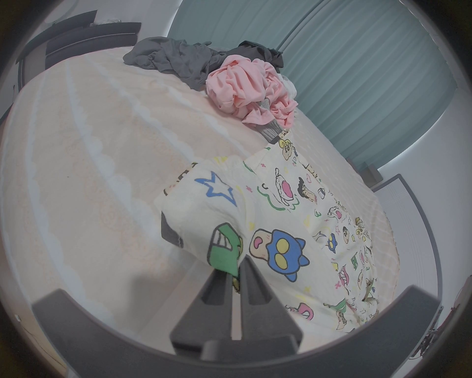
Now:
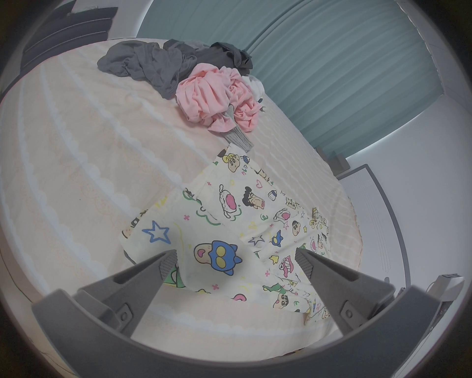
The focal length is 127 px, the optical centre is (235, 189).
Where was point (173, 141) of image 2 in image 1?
[203, 126]
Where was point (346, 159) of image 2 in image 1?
[378, 169]
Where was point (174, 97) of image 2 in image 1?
[203, 89]
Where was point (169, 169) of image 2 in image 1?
[194, 154]
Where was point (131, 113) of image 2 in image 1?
[155, 96]
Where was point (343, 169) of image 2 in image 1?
[375, 181]
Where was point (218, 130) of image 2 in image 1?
[254, 121]
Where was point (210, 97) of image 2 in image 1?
[245, 83]
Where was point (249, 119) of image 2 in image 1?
[285, 118]
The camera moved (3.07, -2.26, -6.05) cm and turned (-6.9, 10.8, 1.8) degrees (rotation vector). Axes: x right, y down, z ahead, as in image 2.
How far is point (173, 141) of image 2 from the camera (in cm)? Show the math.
Same point in image 1: (203, 126)
Lens distortion: too large to triangulate
Depth ≈ 20.9 cm
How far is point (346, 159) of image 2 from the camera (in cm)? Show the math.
Same point in image 1: (378, 169)
Lens distortion: too large to triangulate
Depth ≈ 135.8 cm
